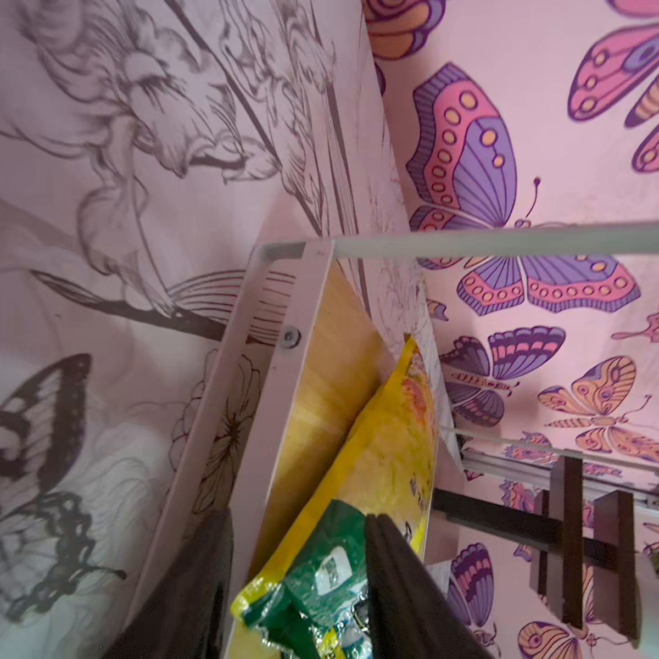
Under 6 cm from my fingertips to the overhanging fertilizer bag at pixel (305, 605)? Answer yes or no.
Yes
